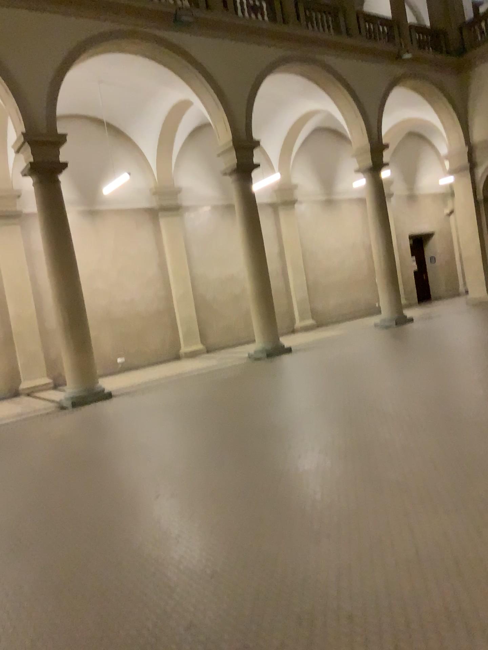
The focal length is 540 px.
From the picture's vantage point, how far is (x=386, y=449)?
4.46 m

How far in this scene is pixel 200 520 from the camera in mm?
3633

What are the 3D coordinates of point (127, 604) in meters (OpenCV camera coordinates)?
(-0.58, 1.44, 2.71)

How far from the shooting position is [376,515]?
330cm

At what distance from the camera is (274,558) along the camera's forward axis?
2949 mm

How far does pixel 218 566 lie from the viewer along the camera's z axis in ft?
9.73

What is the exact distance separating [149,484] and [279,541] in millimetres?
1709

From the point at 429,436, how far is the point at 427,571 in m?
2.09

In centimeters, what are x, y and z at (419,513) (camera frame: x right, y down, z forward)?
(106, 117, 325)

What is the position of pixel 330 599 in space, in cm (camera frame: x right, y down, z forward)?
(40, 130, 249)

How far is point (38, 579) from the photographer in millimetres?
3127

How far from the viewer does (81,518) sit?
4.00 metres

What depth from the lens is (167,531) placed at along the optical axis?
3.54m

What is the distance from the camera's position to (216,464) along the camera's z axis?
478 cm
